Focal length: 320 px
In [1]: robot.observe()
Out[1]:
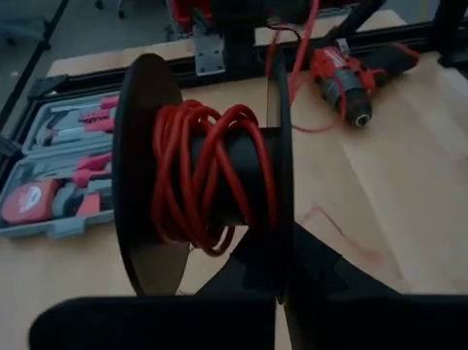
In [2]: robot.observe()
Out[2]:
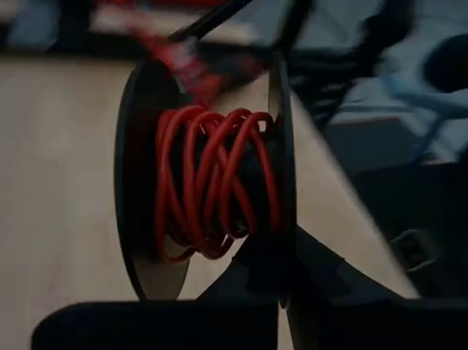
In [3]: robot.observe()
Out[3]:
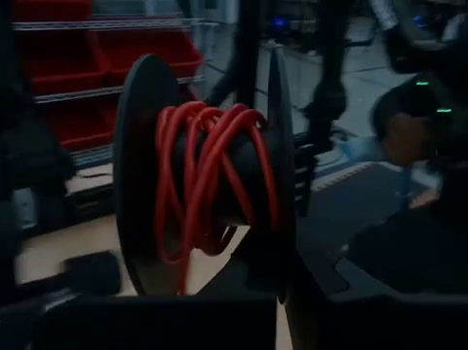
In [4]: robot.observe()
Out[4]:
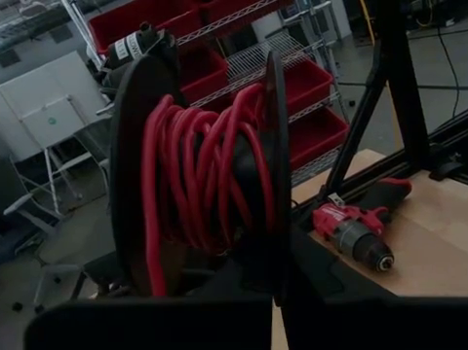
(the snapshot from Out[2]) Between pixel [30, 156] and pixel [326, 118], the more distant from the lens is pixel [326, 118].
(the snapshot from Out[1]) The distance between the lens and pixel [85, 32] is 2.68m.
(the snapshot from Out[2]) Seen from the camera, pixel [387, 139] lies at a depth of 1.98m.
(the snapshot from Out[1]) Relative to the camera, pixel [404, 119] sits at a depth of 0.45m.
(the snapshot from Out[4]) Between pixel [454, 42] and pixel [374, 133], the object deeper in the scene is pixel [454, 42].
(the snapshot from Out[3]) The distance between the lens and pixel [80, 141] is 1.78m.
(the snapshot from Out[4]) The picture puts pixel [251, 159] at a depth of 0.10m.
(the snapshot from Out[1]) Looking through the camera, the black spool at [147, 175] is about 0.10m away.
